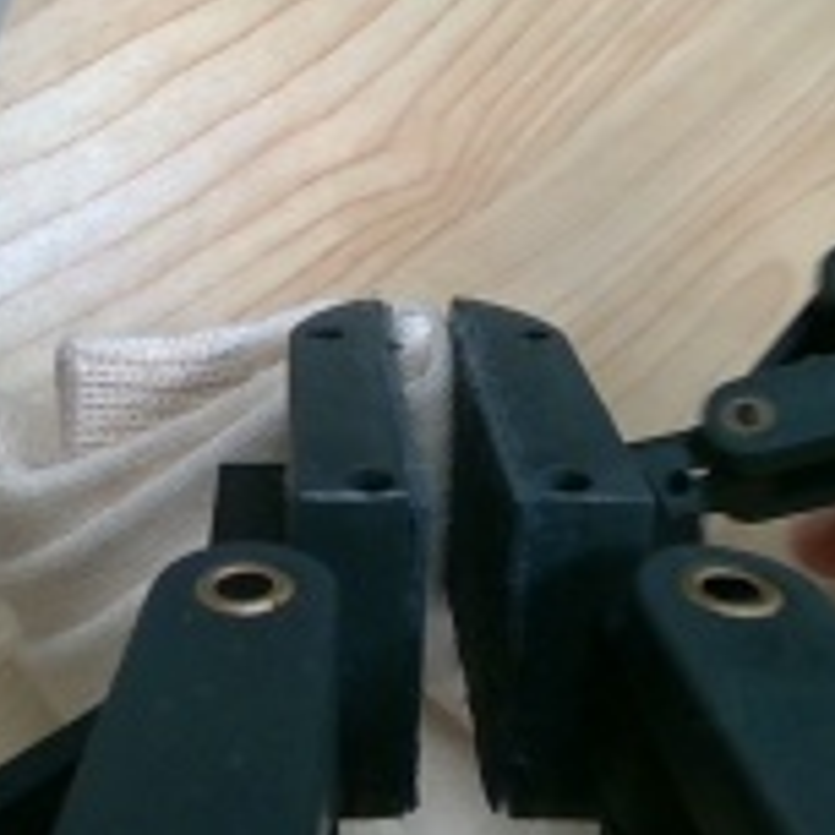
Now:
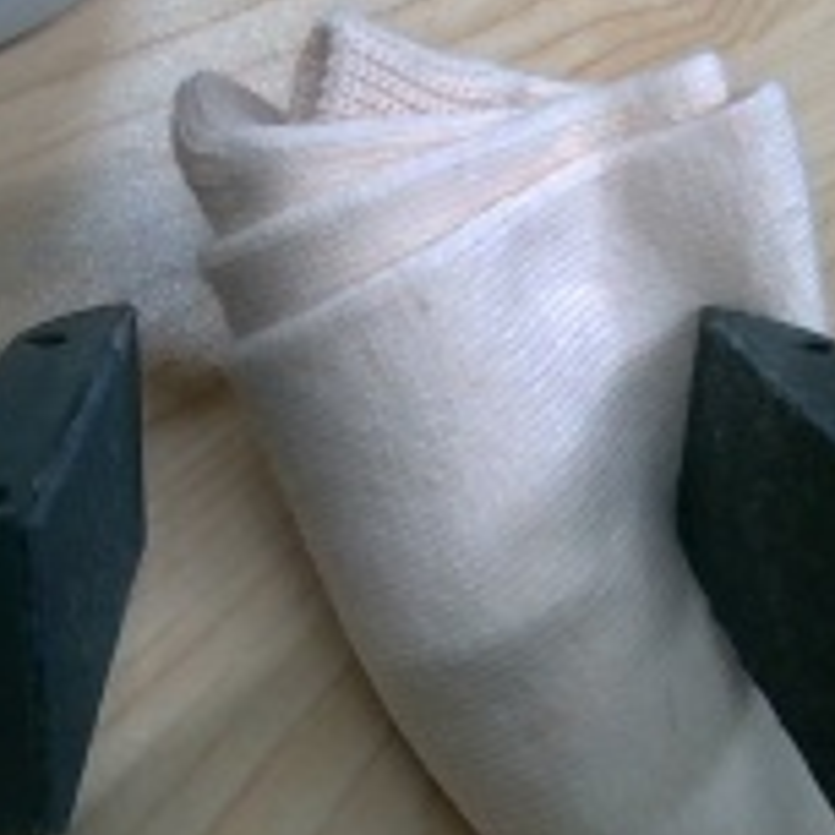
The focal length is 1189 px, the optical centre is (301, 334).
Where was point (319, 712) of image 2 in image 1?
out of view
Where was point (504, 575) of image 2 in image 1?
hidden
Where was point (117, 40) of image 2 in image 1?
out of view
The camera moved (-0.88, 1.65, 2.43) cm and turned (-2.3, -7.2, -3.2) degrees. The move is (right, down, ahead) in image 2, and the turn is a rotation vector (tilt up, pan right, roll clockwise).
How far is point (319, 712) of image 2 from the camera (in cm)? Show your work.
In image 1: out of view, so can't triangulate
Depth: about 10.8 cm
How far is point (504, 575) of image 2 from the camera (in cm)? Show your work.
In image 1: hidden, so can't triangulate
Depth: about 8.4 cm
